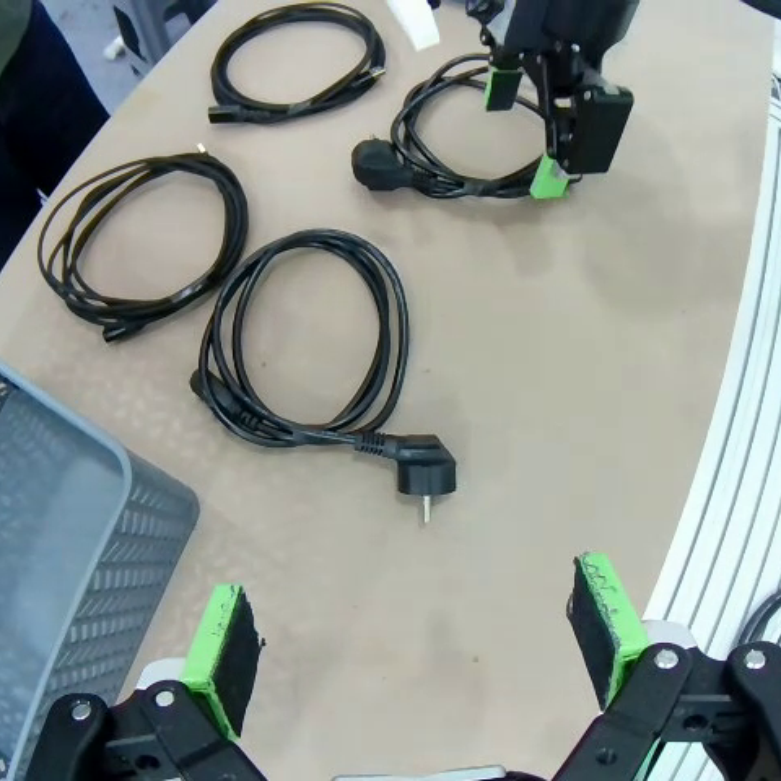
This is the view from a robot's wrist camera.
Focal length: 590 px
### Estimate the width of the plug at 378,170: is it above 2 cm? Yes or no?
Yes

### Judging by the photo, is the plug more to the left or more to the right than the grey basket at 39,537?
Right

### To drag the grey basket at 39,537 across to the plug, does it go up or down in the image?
Up

